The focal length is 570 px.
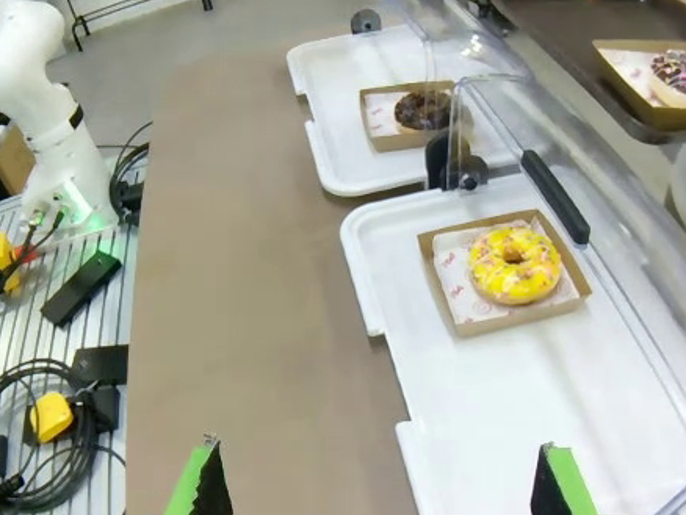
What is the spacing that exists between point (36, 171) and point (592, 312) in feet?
3.088

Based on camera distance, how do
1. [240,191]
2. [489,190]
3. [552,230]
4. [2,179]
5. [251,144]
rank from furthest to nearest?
[2,179], [251,144], [240,191], [489,190], [552,230]

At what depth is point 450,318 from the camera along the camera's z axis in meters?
0.553

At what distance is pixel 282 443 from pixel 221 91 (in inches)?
26.96

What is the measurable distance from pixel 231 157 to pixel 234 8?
315.3 centimetres

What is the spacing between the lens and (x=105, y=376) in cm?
73.5

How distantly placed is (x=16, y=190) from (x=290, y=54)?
200.2 centimetres

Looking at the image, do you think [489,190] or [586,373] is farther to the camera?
[489,190]

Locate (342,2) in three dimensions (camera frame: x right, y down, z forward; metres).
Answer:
(-0.011, -1.596, 3.318)

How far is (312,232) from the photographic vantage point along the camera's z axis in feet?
2.221

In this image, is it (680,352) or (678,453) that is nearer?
(680,352)

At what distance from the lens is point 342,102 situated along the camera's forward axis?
861 millimetres

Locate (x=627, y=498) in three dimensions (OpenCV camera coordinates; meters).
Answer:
(0.234, 0.195, 0.398)

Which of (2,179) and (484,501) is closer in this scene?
(484,501)

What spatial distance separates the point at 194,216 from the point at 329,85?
1.088 ft

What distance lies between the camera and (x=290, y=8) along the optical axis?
3.345 meters

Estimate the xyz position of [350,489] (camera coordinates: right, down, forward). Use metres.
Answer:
(0.005, 0.195, 0.453)

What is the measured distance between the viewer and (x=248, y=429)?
0.507m

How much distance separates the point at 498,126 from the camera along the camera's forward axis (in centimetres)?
45.7

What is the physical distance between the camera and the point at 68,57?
3.502m

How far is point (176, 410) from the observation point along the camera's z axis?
531 mm

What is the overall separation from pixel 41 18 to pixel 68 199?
13.02 inches

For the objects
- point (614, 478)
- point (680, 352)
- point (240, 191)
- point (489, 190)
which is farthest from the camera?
point (240, 191)
